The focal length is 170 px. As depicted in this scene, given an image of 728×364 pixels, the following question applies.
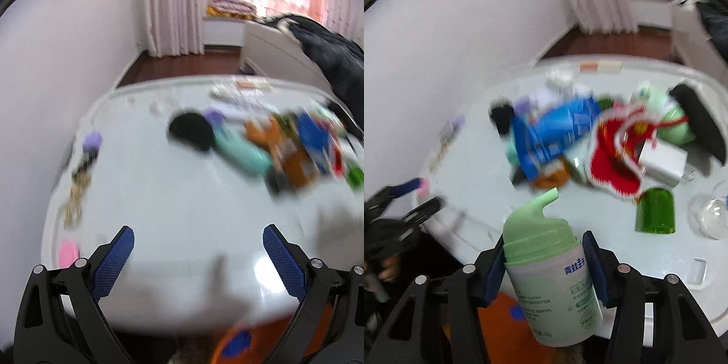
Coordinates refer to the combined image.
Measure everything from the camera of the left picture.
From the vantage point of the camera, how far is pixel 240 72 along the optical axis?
120.3 centimetres

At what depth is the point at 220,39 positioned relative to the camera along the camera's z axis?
1.385 m

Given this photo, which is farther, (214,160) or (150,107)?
(150,107)

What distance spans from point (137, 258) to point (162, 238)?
0.035m

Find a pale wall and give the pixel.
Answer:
(43, 83)

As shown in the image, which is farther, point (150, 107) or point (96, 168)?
point (150, 107)

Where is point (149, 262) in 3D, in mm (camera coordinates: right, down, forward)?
(-34, 80, 157)

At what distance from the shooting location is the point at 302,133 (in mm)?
157

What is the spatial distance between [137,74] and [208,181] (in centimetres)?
152.7

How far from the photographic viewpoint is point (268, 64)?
0.747m

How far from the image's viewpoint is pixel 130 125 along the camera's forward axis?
0.901 feet

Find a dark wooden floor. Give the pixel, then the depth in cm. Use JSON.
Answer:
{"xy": [180, 66], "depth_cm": 131.9}

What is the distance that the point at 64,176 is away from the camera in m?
0.219

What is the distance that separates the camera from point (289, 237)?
15.4 cm

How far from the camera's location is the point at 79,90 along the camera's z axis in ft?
1.927

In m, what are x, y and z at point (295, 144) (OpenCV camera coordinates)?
(0.134, -0.045, 0.170)

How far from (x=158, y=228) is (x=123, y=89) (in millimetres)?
343

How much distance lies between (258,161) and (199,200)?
87 mm

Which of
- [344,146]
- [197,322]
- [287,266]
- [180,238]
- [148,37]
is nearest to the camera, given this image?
[287,266]
